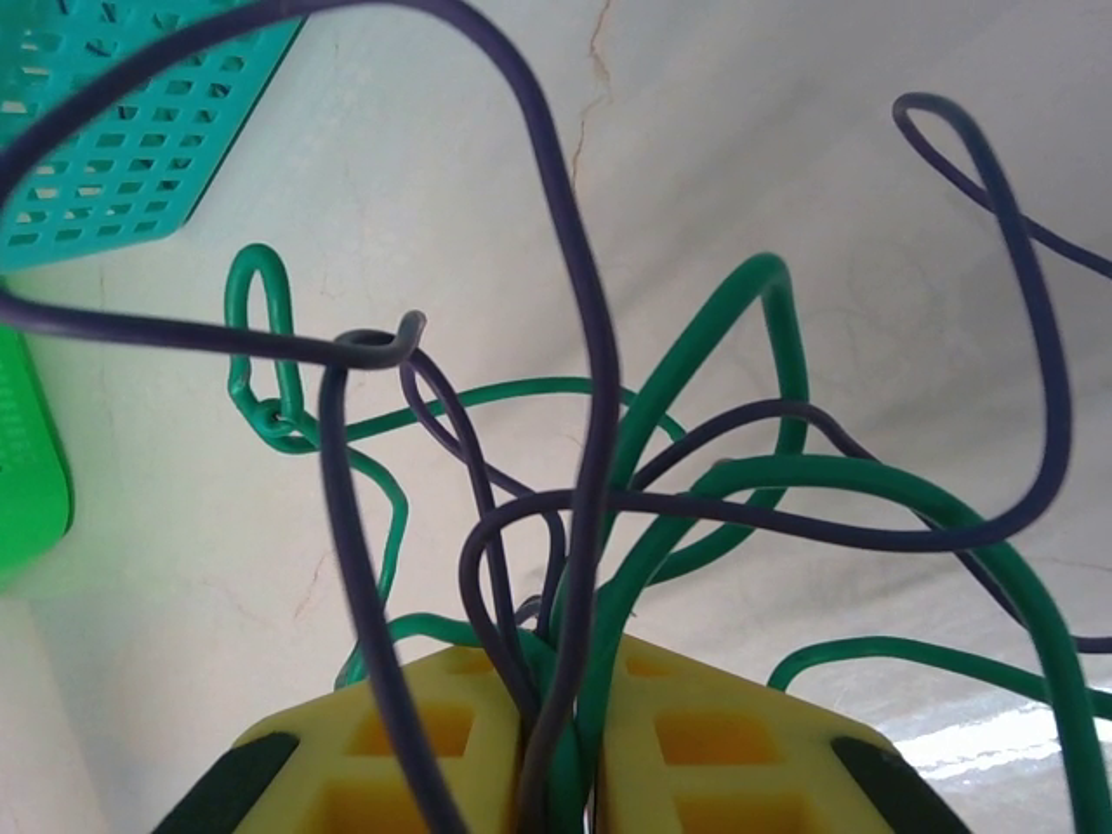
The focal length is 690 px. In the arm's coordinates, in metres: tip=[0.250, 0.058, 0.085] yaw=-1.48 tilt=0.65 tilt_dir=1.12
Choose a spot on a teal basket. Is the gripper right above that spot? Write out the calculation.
Teal basket: at (122, 139)
Going straight down, the gripper lands at: (740, 526)
Error right in the picture ≈ -0.175 m
Error up in the picture ≈ 0.098 m
Picture right, in the arm's axes = (cos(yaw), sin(yaw)) = (cos(-1.48), sin(-1.48)) = (0.091, -0.996)
Picture up, in the arm's axes = (-sin(yaw), cos(yaw)) = (0.996, 0.091)
Move = error right × picture right + error up × picture up = -0.175 × (0.091, -0.996) + 0.098 × (0.996, 0.091) = (0.082, 0.183) m
New position = tip + move = (0.250, 0.058) + (0.082, 0.183) = (0.332, 0.241) m
Length of the move = √(0.082² + 0.183²) = 0.201 m
Lined up (within 0.02 m)? 0.201 ≥ 0.02, so no
